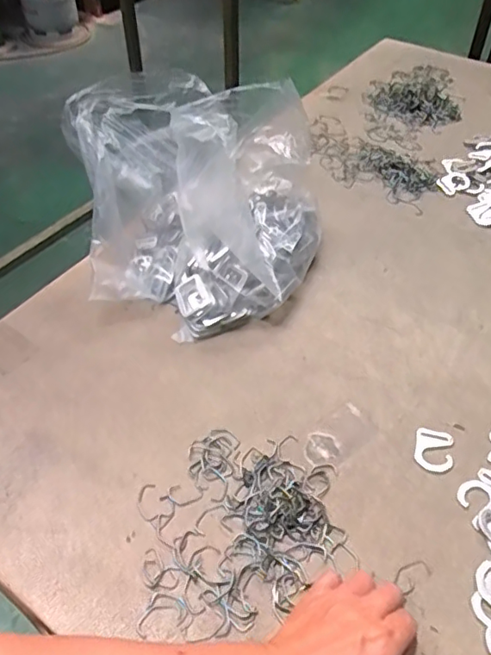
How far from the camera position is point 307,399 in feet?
1.84

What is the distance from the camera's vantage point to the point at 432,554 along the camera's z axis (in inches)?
17.93

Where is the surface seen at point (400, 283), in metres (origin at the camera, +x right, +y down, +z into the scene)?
(0.193, -0.054, 0.683)

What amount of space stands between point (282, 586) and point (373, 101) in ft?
2.97

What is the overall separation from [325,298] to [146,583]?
380 millimetres

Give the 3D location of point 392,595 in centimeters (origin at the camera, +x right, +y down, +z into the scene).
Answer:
(10.6, 19.4, 39.4)

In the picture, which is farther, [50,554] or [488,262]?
[488,262]

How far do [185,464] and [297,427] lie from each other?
0.378ft

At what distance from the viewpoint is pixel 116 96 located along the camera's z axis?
678mm

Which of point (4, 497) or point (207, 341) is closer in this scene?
point (4, 497)

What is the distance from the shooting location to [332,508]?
0.48 m

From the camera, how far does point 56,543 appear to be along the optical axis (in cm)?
46.2

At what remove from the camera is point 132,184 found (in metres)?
0.66

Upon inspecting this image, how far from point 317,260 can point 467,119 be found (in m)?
0.51

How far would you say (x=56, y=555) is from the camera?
1.490 feet

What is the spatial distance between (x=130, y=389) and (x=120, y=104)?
0.35 meters

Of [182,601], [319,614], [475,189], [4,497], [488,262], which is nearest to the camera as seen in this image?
[319,614]

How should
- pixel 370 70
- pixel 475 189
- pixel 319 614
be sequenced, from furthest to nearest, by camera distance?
pixel 370 70, pixel 475 189, pixel 319 614

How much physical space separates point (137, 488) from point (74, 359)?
0.18 metres

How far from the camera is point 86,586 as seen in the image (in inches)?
17.36

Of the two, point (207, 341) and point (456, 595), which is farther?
point (207, 341)

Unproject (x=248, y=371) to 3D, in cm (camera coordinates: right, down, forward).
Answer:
(0.3, 4.8, 58.9)

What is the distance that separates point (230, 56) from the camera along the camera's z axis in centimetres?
167.5
